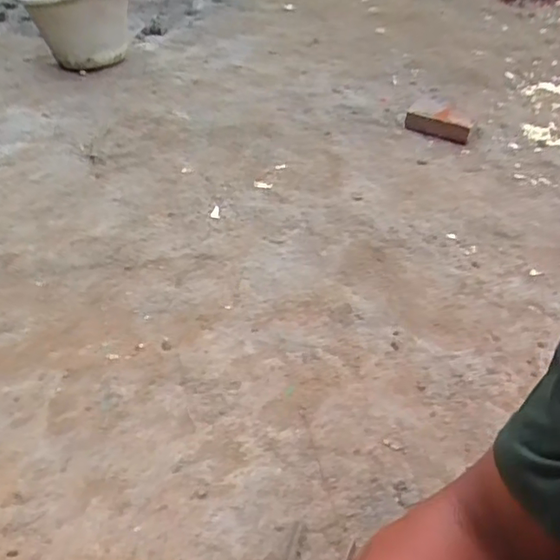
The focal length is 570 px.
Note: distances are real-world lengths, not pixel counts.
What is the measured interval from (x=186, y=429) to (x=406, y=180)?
26.76 inches

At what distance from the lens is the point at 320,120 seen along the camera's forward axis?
1.30m

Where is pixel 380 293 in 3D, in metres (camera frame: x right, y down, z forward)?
(0.164, 0.022, 0.927)

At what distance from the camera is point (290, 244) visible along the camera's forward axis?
3.304 feet

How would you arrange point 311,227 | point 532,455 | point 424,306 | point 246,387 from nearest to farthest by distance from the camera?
point 532,455
point 246,387
point 424,306
point 311,227

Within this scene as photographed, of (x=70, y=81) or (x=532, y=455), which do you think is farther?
(x=70, y=81)

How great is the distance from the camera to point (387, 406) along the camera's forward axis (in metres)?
0.77

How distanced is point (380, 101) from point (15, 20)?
1201mm

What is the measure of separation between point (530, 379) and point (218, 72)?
1.11 metres

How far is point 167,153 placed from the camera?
1.20 metres

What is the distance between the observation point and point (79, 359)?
0.83 metres

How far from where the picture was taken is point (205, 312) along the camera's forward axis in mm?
898

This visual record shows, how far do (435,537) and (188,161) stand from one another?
942mm

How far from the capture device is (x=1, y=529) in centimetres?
64.1

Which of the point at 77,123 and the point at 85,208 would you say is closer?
the point at 85,208

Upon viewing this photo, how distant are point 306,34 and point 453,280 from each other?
3.345 feet

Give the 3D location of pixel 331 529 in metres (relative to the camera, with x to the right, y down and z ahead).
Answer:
(0.058, 0.282, 0.641)

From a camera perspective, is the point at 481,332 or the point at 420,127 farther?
the point at 420,127

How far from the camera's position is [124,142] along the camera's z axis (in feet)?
3.94

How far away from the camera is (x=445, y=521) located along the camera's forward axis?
393mm

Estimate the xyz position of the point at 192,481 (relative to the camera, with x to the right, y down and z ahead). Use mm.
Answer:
(-106, 245, 690)

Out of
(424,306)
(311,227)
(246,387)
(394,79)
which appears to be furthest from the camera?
(394,79)

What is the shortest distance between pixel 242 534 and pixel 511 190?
852mm
